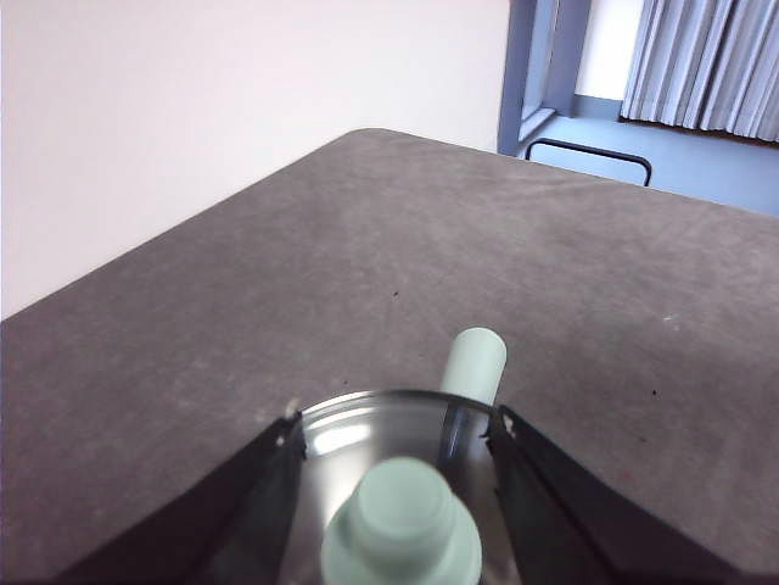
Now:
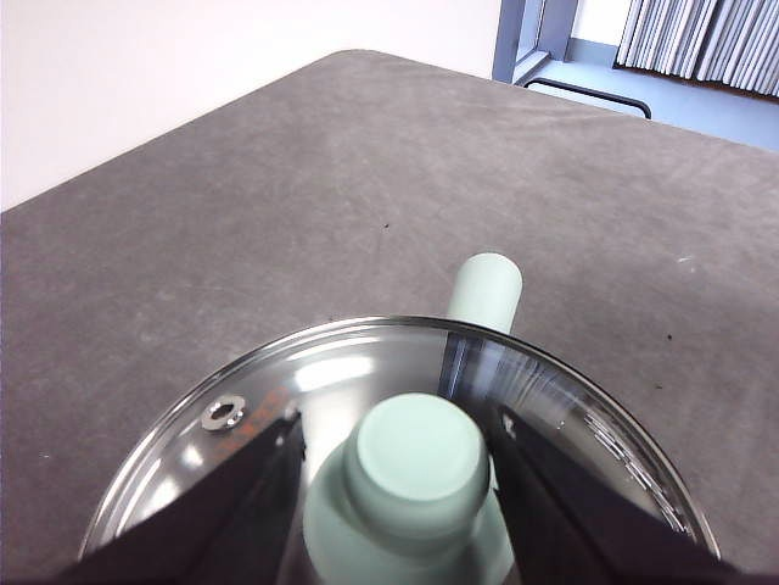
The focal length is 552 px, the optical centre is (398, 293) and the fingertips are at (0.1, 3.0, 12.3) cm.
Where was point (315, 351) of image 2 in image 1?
[330, 421]
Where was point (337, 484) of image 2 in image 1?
[346, 528]
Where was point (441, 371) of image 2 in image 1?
[441, 433]
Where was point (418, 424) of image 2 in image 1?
[404, 482]
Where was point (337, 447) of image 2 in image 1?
[346, 501]
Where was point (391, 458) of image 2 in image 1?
[382, 506]
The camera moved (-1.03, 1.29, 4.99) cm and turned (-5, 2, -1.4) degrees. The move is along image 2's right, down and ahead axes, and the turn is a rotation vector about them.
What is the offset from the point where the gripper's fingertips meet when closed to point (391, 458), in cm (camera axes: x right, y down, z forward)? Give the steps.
In image 1: (382, 506)
Lens distortion: small
Corrected for the turn = (382, 506) rotated by (5, -2, 1.4) degrees = (359, 452)
Parallax in x = 359 - 391 = -32 px
Pixels from centre = 359 - 398 = -39 px
Depth = (focal length * move right - pixels from centre * move ahead) / parallax = (552 * (-1.03) - (-39) * 4.99) / (-32) = (-568.56 - (-194.61)) / (-32) = -373.95 / (-32) = 11.7 cm
Right of the camera = (x - centre x) * depth / focal length = (391 - 398) * 11.7 / 552 = -0.1 cm
Down from the camera = (y - centre y) * depth / focal length = (458 - 293) * 11.7 / 552 = 3.5 cm
Offset = (right, down, depth) - fingertips = (-0.1, 3.5, 11.7) - (0.1, 3.0, 12.3) = (-0.2, 0.5, -0.6) cm
Between the fingers? yes
